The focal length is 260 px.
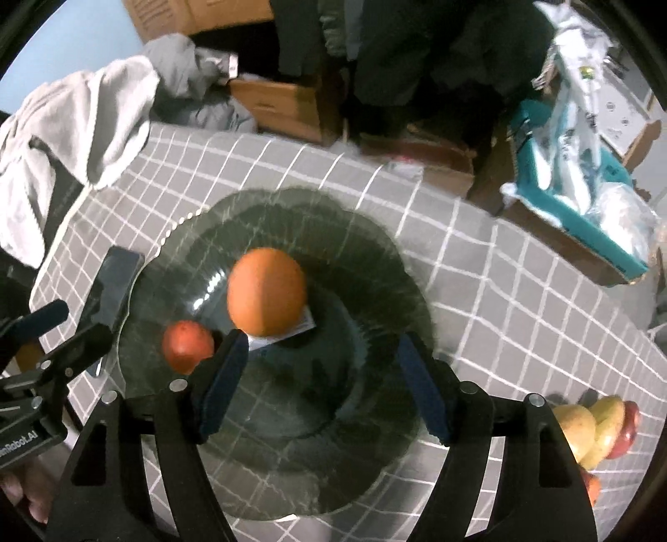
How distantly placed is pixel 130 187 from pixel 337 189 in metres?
0.304

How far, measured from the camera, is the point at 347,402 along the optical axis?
0.170 metres

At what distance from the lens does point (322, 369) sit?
185mm

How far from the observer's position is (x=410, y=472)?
133 mm

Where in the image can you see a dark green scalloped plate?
[375,233]

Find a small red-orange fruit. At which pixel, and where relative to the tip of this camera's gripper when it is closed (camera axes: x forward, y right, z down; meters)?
[187, 346], offset (0.044, -0.105, 0.022)

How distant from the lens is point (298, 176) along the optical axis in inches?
9.34

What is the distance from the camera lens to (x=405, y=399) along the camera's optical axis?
155mm

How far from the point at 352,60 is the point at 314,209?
33.1cm

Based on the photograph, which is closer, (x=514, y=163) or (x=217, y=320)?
(x=217, y=320)

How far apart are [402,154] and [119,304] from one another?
64.6 centimetres

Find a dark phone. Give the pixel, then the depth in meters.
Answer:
(116, 283), 0.232 meters

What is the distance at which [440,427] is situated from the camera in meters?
0.063

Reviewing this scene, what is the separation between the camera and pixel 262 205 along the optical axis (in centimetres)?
23.7

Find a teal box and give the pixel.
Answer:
(581, 221)

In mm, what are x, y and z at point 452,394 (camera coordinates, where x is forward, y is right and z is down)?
(68, 42, 40)

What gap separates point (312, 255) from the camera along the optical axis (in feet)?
0.703

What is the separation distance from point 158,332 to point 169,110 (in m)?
0.638

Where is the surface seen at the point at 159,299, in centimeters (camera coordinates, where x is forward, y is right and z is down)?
(22.2, -16.5, 3.0)

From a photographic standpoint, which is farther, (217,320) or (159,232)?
(159,232)

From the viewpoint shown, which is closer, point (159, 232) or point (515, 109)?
point (159, 232)
